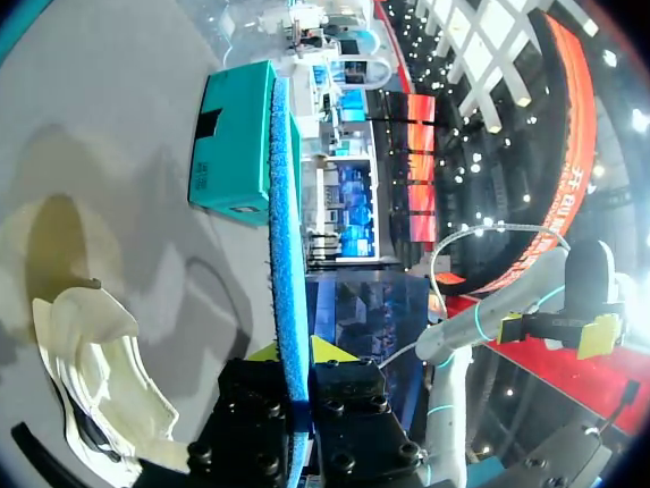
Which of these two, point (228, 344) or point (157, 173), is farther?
point (228, 344)

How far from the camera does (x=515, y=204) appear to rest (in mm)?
3945

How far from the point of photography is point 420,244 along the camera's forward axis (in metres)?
6.64

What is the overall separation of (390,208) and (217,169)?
6.71 meters

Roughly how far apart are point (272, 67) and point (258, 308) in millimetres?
665

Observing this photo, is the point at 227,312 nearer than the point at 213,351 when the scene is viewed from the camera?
No

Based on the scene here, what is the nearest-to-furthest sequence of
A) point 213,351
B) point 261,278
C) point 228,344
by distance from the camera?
point 213,351 < point 228,344 < point 261,278

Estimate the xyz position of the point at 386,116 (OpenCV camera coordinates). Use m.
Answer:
(1.894, -3.877, 6.416)

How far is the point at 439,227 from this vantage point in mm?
6351

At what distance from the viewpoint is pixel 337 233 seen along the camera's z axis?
263.10 inches

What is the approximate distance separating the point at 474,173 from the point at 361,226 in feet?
11.66

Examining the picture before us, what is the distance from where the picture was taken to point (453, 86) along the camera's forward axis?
5.27 meters

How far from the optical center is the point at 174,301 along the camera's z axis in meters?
0.32

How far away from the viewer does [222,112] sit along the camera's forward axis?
1.219ft

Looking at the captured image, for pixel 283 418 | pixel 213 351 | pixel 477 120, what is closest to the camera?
pixel 283 418

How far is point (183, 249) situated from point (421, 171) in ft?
23.52

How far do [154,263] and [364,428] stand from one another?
348mm

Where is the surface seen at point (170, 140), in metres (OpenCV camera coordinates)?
(-0.247, -0.171, 0.304)

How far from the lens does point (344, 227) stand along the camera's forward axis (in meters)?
6.71

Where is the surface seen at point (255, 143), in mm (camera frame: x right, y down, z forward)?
(-113, -167, 362)

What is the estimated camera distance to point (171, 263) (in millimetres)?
325

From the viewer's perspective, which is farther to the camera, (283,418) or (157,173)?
(157,173)

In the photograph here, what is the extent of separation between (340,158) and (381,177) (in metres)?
1.31
